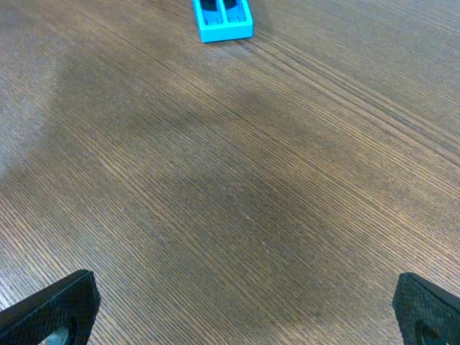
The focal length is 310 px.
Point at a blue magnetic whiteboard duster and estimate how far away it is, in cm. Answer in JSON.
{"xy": [223, 15], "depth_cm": 30.8}
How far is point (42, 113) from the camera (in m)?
0.260
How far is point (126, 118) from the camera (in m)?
0.258
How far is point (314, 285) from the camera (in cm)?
18.7
